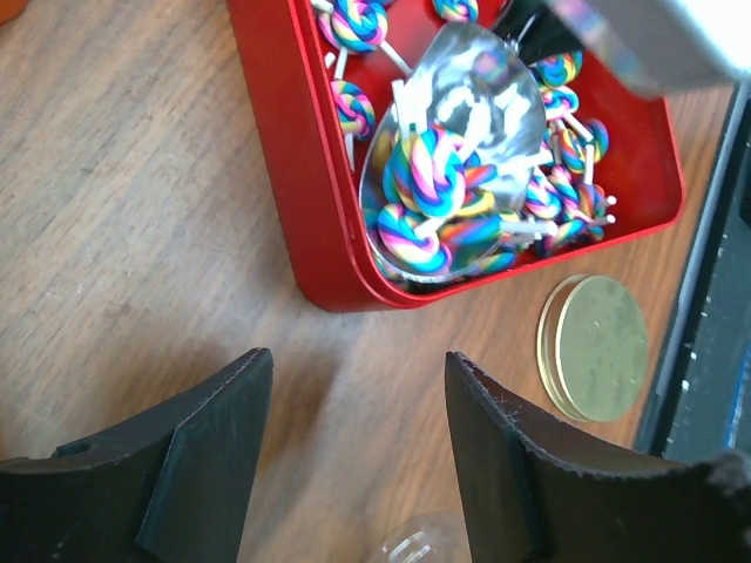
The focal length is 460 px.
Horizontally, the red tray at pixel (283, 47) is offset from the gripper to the left.
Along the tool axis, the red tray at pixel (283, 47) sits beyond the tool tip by 7.4 centimetres.
